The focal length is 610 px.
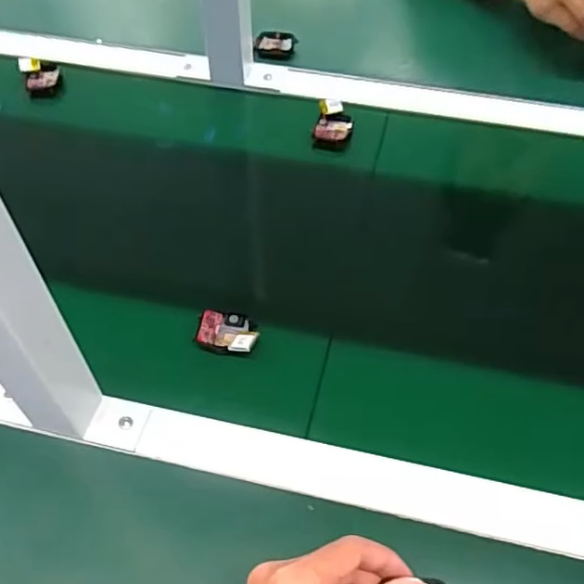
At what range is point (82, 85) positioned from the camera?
0.713 meters

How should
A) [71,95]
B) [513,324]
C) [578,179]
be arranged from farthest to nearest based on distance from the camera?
1. [513,324]
2. [578,179]
3. [71,95]

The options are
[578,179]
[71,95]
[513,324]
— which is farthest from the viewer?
[513,324]

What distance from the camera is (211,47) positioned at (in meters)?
0.678

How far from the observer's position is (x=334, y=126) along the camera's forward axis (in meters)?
0.650

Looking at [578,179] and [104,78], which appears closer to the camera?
[104,78]

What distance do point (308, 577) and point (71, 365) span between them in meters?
0.211

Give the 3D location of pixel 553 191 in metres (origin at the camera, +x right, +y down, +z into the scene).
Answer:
(0.341, -0.123, 0.829)

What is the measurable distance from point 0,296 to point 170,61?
1.587ft

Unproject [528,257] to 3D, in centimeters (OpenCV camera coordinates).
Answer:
(33.0, -4.1, 87.1)

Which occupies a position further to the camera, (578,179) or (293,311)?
(293,311)

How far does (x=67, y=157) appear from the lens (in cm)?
58.5

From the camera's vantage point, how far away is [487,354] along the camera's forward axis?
0.915 metres

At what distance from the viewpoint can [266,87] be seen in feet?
2.315

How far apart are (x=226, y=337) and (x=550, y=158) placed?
1.890 ft

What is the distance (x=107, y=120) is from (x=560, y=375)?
645mm

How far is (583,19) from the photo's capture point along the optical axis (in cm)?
68.0

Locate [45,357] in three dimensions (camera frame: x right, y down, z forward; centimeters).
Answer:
(-15.2, 4.2, 36.9)

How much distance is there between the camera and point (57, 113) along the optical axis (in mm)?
684

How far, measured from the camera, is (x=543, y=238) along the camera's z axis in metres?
0.849

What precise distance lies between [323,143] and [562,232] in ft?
1.219

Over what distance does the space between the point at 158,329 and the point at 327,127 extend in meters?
0.291

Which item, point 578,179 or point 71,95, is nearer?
point 71,95
